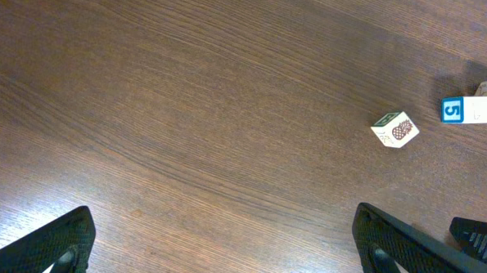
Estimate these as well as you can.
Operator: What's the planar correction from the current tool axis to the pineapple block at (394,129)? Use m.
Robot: 0.191 to the right, 0.062 down
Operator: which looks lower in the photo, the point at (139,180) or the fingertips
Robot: the fingertips
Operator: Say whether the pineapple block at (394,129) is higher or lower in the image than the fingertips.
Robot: higher
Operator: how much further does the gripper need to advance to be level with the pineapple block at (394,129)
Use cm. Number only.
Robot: 19.5
